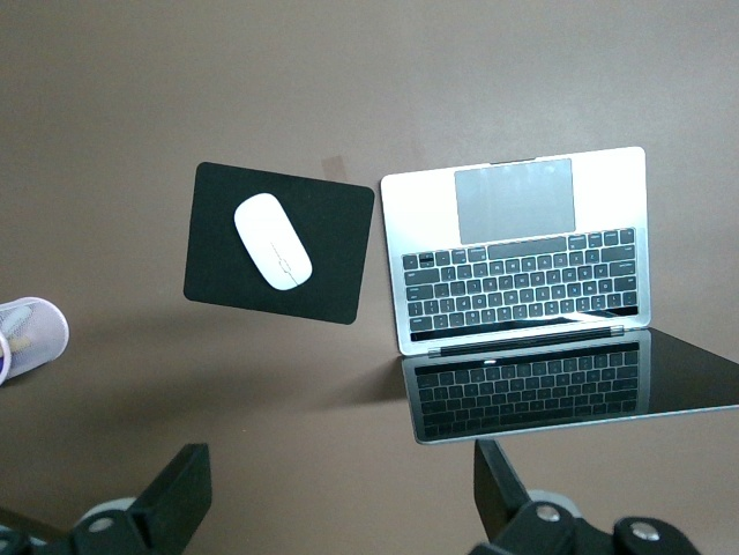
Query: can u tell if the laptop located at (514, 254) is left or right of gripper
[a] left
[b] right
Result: [b]
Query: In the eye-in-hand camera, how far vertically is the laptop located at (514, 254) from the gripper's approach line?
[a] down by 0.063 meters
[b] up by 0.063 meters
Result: [b]
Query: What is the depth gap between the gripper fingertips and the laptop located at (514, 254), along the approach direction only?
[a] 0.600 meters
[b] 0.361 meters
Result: [b]
